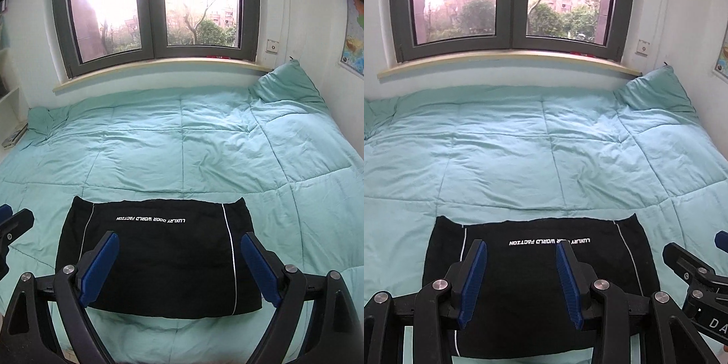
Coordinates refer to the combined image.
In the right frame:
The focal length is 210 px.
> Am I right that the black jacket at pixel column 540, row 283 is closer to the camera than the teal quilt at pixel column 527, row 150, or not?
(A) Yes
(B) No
(A) Yes
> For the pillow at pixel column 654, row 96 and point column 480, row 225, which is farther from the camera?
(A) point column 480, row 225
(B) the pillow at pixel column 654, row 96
(B) the pillow at pixel column 654, row 96
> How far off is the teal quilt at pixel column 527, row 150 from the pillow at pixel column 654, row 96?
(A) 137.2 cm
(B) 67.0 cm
(B) 67.0 cm
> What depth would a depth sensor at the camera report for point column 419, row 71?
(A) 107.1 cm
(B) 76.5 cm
(B) 76.5 cm
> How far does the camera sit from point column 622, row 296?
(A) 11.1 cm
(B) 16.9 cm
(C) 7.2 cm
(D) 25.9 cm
(C) 7.2 cm
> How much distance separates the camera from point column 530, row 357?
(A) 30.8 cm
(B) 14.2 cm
(A) 30.8 cm
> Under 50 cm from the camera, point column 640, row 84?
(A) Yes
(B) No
(B) No
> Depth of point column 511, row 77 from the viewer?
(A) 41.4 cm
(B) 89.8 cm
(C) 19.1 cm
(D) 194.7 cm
(B) 89.8 cm
